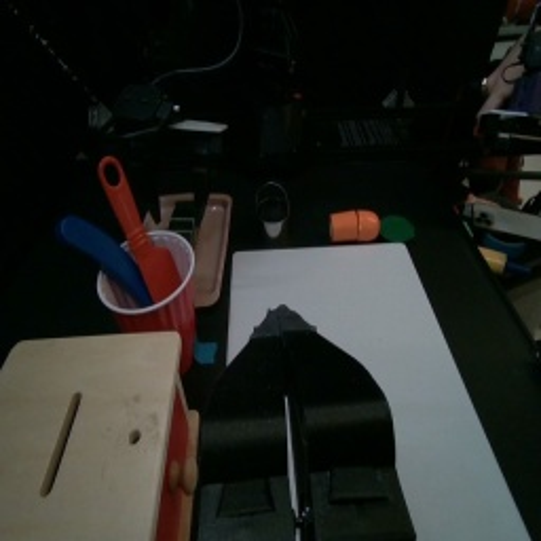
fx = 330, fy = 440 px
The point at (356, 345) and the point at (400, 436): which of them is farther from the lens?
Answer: My answer is the point at (356, 345).
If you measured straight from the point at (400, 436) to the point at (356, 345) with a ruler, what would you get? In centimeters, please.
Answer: About 9.4 centimeters apart.
